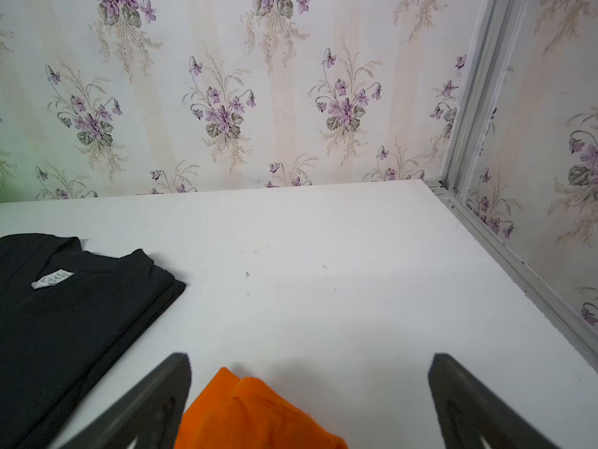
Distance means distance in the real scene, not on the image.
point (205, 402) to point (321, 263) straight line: 171 mm
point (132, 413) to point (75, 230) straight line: 435 mm
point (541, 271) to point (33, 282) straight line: 633 mm
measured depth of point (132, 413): 71 mm
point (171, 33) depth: 393 mm
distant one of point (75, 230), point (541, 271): point (75, 230)
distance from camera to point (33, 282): 292 mm
